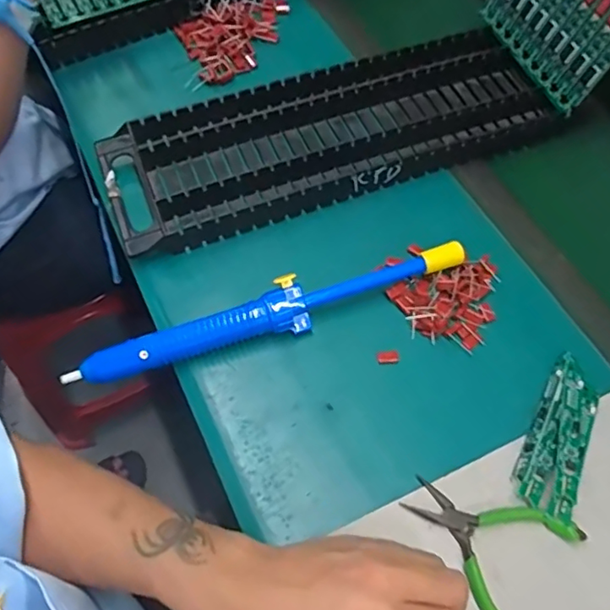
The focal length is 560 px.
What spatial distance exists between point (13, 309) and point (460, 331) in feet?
2.007

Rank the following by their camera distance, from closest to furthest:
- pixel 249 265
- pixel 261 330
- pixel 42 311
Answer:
pixel 261 330 < pixel 249 265 < pixel 42 311

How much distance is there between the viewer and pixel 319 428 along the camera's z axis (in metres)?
0.412

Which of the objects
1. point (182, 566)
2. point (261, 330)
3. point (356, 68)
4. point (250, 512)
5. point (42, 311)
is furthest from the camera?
point (42, 311)

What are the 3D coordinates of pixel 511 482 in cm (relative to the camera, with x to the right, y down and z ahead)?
(14.3, 12.3, 39.1)

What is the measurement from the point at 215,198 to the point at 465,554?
34.5 centimetres

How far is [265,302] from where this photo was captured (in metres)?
0.432

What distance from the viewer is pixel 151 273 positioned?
478mm

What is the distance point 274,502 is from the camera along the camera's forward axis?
38.8cm

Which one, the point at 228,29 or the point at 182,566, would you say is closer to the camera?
the point at 182,566

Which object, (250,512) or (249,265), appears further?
(249,265)

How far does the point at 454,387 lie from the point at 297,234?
7.56 inches

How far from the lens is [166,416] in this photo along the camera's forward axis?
4.117ft

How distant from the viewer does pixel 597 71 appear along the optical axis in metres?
0.497

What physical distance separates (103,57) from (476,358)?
50.1cm

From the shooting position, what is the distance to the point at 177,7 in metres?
0.614

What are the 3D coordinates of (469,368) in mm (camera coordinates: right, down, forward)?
(126, 49, 433)

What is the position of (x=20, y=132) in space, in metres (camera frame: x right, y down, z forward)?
(-0.352, -0.214, 0.691)

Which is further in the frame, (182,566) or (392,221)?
(392,221)

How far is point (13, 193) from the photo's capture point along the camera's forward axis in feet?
2.196

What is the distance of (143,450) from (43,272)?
1.722ft

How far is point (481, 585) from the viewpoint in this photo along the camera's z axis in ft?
1.176

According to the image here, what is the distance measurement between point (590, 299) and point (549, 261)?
49mm
